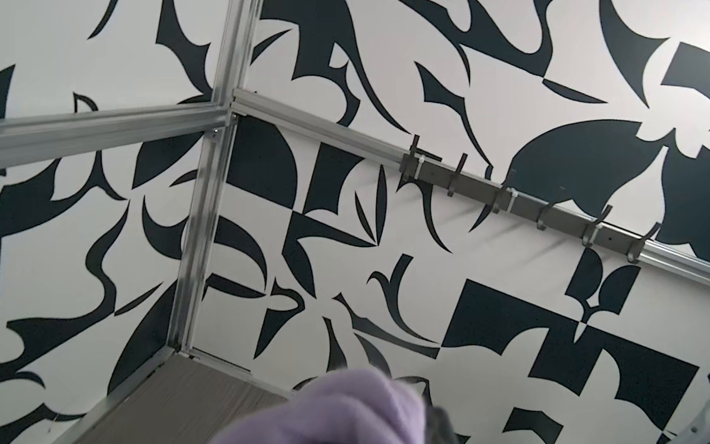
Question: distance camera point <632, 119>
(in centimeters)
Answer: It's 58.9 centimeters away.

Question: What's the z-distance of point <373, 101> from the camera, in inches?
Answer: Estimated at 26.7 inches.

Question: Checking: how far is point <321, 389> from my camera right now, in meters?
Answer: About 0.086 meters from the camera.

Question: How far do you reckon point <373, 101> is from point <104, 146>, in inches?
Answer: Estimated: 14.6 inches.

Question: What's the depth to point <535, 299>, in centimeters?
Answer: Estimated at 70.2 centimeters.

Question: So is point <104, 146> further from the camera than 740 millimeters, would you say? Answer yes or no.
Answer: No

